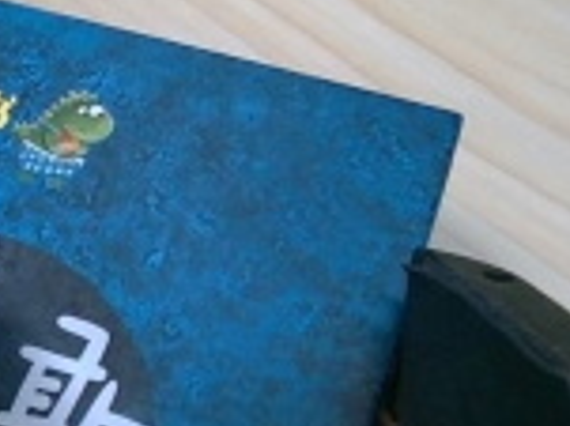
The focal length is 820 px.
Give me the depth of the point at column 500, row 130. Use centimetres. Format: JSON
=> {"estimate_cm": 17.6}
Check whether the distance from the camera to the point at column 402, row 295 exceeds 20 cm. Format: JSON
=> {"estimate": false}
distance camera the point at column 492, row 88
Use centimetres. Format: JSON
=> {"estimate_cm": 18.1}
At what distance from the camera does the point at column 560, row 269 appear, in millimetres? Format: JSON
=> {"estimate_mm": 161}
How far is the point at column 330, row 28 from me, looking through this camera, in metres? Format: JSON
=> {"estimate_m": 0.188}
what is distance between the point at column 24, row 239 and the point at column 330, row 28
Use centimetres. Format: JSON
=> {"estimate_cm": 10.9}
